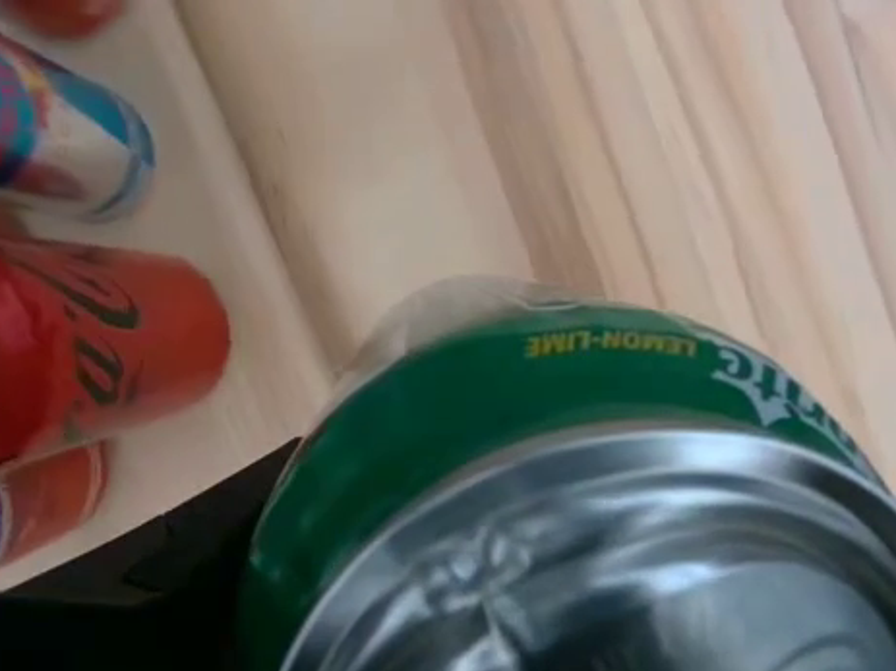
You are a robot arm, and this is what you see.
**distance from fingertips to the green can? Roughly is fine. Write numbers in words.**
five centimetres

